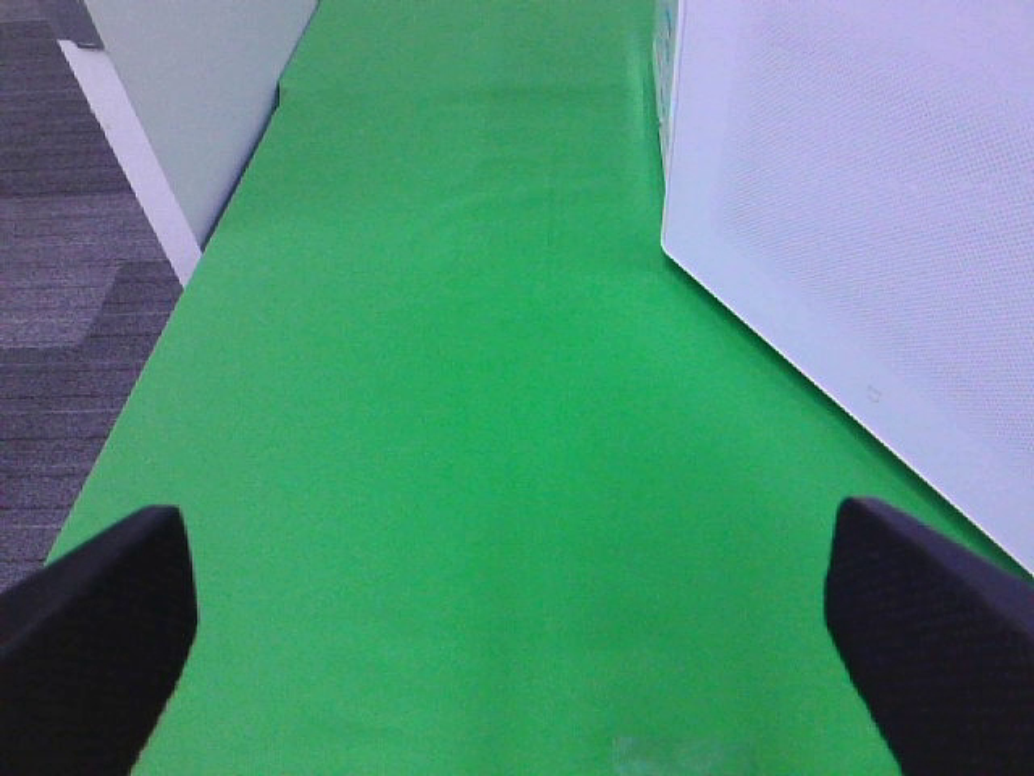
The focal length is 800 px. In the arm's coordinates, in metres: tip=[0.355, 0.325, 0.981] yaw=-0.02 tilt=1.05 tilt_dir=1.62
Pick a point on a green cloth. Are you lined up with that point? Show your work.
Green cloth: at (508, 497)
Spot straight below the gripper: below the image
Error right in the image ≈ -0.026 m
Error up in the image ≈ 0.159 m
Image right, in the arm's axes = (cos(yaw), sin(yaw)) = (cos(-0.02), sin(-0.02)) = (1.000, -0.020)
Image up, in the arm's axes = (-sin(yaw), cos(yaw)) = (0.020, 1.000)
Move = error right * image right + error up * image up = -0.026 * (1.000, -0.020) + 0.159 * (0.020, 1.000) = (-0.023, 0.160) m
Target = tip + move = (0.355, 0.325) + (-0.023, 0.160) = (0.332, 0.485) m
Distance to move = sqrt((-0.023)^2 + 0.160^2) = 0.162 m
Lined up (within 0.02 m)? 0.162 >= 0.02, so no
